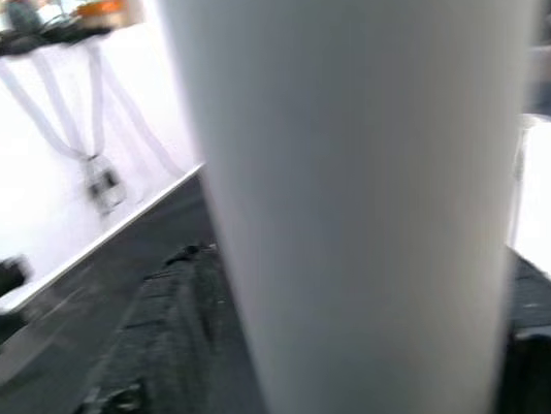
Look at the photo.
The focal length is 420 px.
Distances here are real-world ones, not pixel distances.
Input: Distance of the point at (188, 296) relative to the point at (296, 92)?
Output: ~1.9 inches
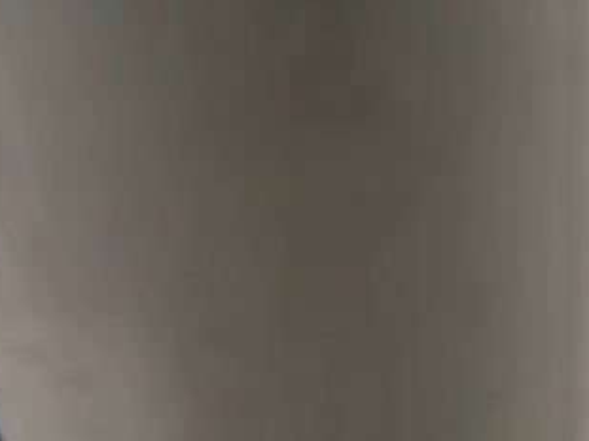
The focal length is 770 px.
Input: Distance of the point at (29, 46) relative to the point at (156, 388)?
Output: ~1.0 inches
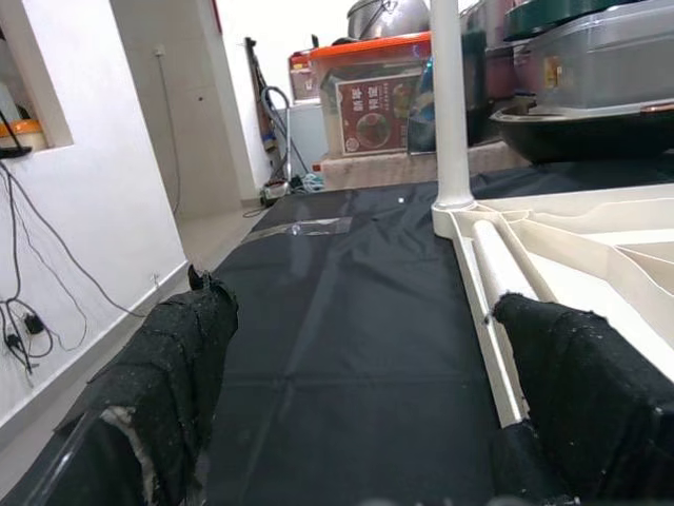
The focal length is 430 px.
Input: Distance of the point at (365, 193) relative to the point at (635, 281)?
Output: ~19.4 inches
